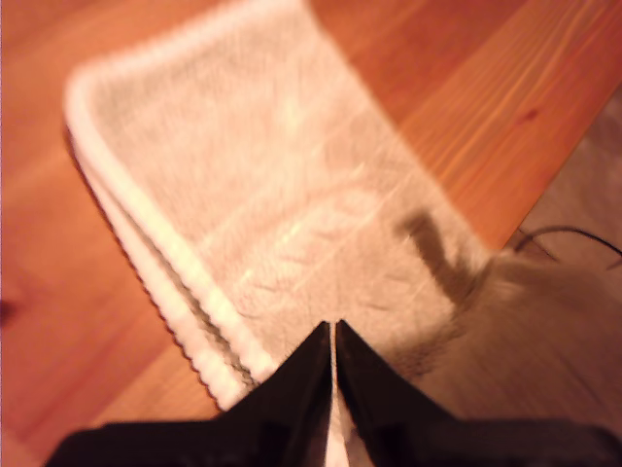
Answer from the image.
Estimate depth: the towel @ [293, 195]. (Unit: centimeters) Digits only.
21.3
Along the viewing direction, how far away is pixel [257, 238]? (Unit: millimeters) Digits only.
201
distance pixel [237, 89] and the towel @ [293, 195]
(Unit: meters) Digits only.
0.061
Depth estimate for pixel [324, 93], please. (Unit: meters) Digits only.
0.235
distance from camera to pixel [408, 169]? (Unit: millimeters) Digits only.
236
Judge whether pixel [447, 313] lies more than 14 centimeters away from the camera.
Yes
